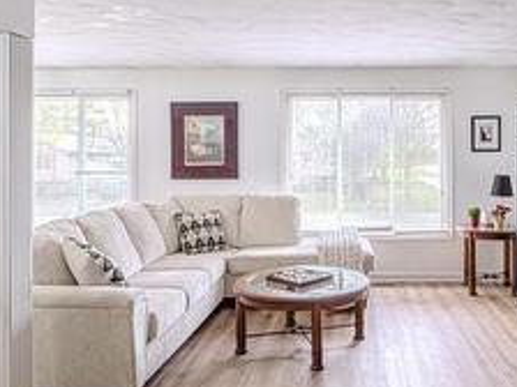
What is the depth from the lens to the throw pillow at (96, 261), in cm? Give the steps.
Edges: (66, 237), (109, 285)
Real size across the view ≈ 38.4 cm
Size in the image = √((109 − 66)² + (285 − 237)²) = 64 px
Focal length ≈ 580 px
Depth = focal length × real size ÷ size in the image = 580 × 38.4 ÷ 64 = 348.0 cm
